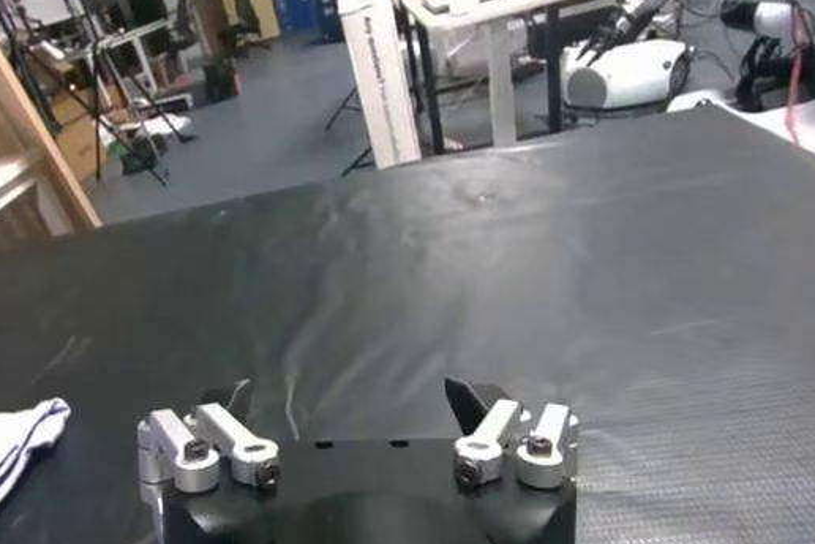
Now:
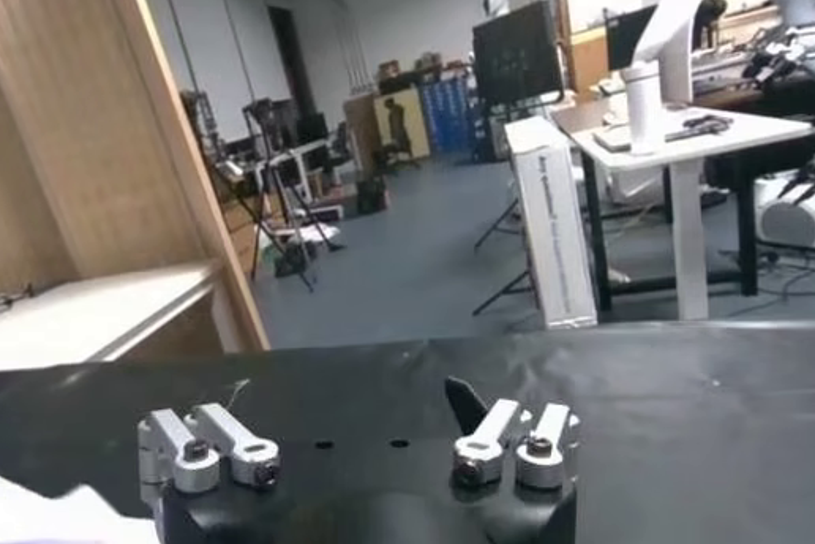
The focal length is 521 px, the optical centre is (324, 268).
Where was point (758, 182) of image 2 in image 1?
[566, 50]
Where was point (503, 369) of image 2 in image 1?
[310, 213]
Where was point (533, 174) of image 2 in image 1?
[359, 36]
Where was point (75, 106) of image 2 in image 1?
out of view
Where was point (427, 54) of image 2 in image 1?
out of view
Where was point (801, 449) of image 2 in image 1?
[532, 238]
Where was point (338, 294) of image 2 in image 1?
[192, 187]
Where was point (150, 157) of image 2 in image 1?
out of view
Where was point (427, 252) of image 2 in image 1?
[280, 136]
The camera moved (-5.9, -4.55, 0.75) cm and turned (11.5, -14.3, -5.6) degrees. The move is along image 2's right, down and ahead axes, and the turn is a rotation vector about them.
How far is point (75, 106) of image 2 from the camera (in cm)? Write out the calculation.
In image 1: out of view, so can't triangulate
Depth ~ 166.6 cm
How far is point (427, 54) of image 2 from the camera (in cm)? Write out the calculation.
In image 1: out of view, so can't triangulate
Depth ~ 647.7 cm
